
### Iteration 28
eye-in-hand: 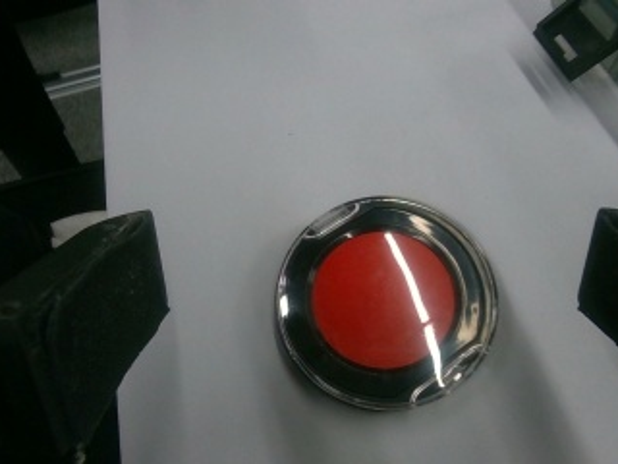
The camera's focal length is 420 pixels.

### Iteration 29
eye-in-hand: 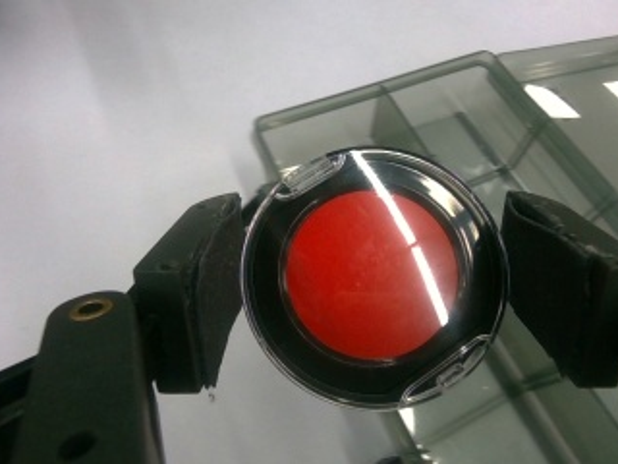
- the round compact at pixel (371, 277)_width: 0.054 metres
